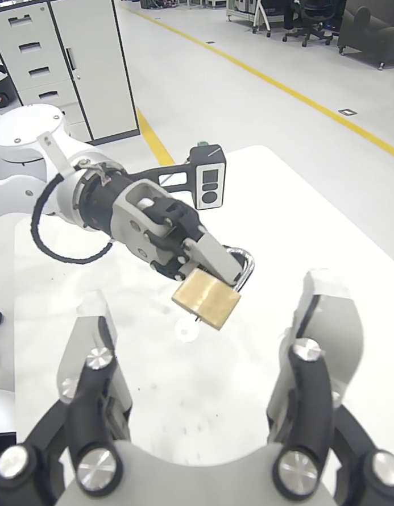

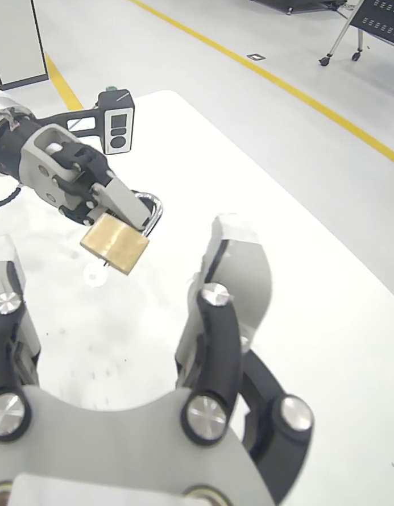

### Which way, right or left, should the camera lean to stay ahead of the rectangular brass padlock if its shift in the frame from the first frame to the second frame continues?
left

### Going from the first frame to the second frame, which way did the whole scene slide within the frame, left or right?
left

